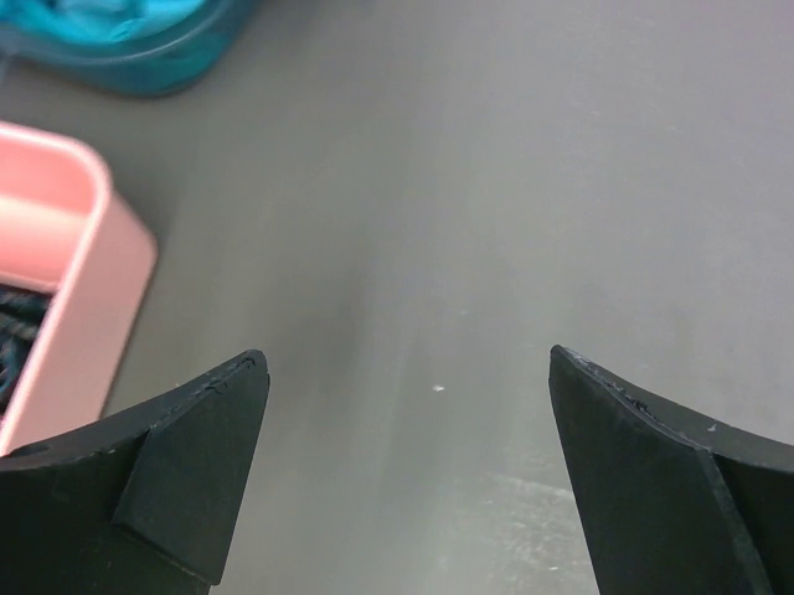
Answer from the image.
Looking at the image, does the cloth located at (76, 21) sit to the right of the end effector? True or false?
False
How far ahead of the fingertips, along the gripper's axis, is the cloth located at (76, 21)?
181 millimeters
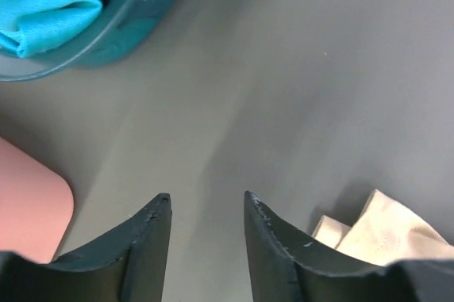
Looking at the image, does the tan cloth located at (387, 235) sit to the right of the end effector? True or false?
True
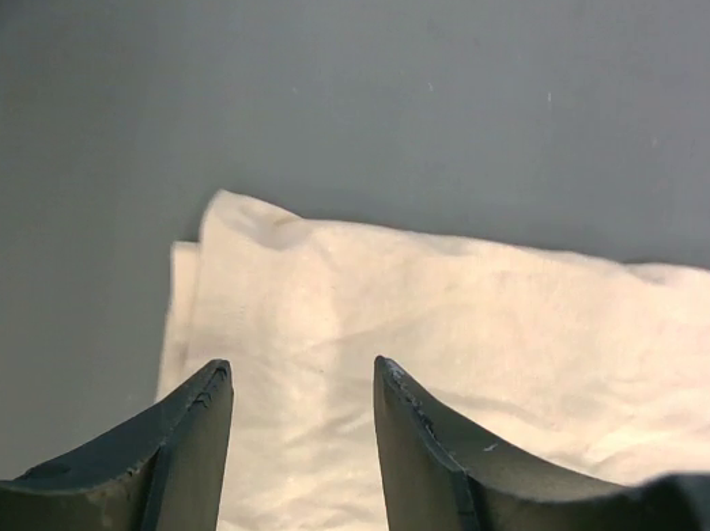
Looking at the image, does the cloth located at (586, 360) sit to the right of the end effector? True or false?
True
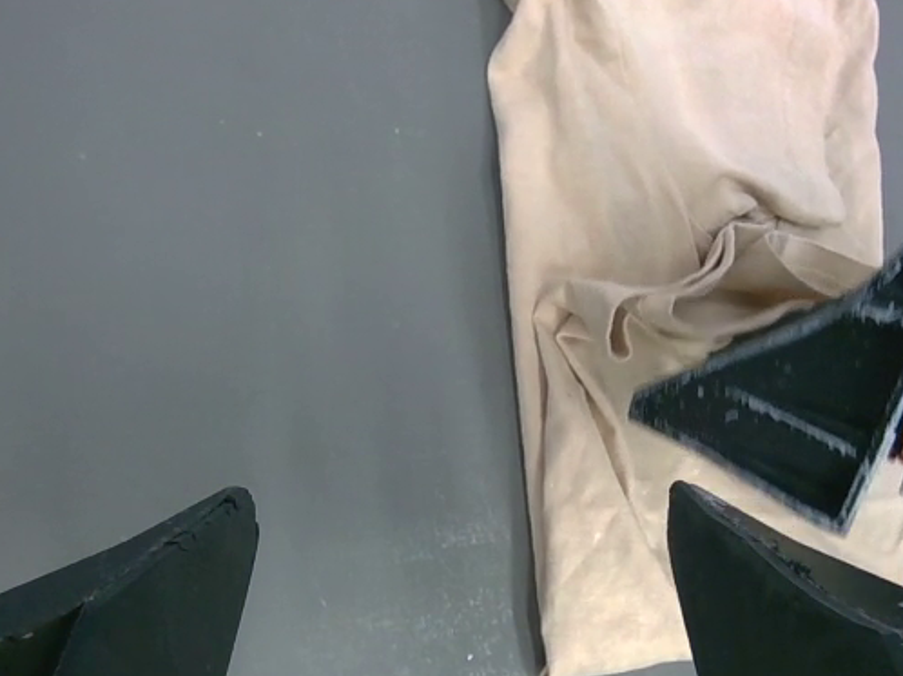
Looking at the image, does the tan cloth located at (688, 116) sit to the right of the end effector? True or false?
True
